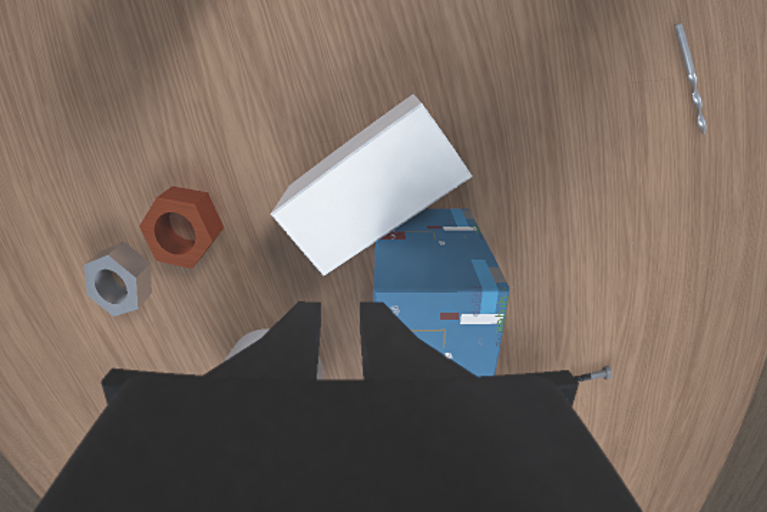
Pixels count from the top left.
**How much further along its pointing direction must the tool tip go to reach the level of the nut @ (169, 238) in inches? No need to be exact. Tell me briefly.**
The nut @ (169, 238) is 5 inches ahead.

**Tell me whether the hand should shift up or down, as the wrist camera sees it, to point at the drill bit. Tell me briefly.**
Up.

**Please estimate the fingertips' distance from the box @ (445, 286). Report lengths in inches. No need to be exact. Tell me briefly.**
2 inches in a straight line.

**Hey, is the hand aimed at the block @ (370, 185) to within about 0.5 inches? Return a boolean.**
False

**Which side of the fingers is the point at (582, 385) on, and how far over in inches? No need to be exact. Tell me briefly.**
7 inches right.

**Give the up/down error between the gripper's forward axis and the point at (582, 385), measured in the wrist camera view. Report lengths in inches. No need to be exact. Tell me briefly.**
Go 5 inches down.

